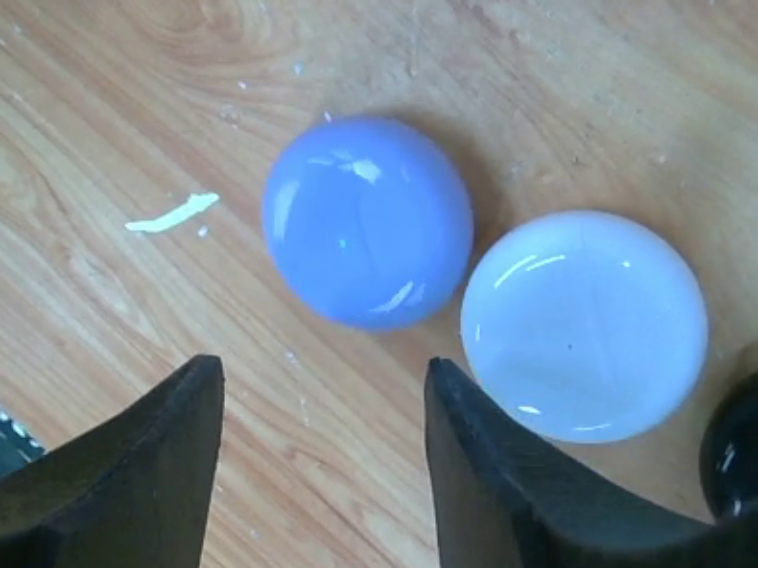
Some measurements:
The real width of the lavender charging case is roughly five centimetres.
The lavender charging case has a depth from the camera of sixteen centimetres.
